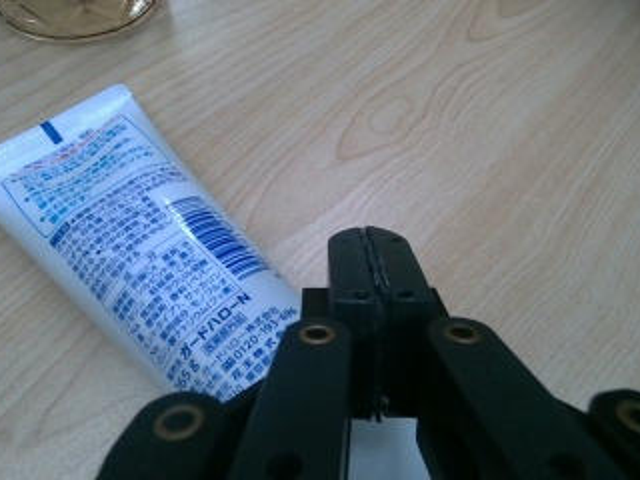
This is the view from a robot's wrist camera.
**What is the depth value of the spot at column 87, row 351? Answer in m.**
0.12

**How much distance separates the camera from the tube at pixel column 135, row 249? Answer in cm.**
11

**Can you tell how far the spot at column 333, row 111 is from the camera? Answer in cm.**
17

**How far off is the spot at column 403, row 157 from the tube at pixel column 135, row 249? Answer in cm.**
10

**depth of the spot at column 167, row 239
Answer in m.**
0.11

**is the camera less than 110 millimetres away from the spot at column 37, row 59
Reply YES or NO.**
NO

